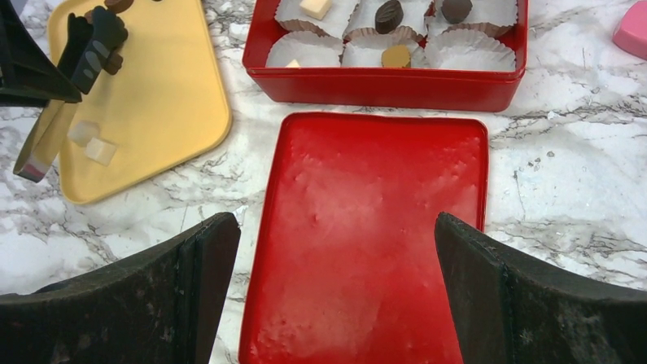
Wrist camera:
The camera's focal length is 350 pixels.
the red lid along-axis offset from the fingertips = 2.6 cm
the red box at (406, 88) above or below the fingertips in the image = above
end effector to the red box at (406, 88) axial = 17.7 cm
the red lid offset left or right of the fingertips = right by 0.7 cm
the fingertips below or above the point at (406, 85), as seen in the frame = below
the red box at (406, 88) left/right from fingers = right by 5.8 cm
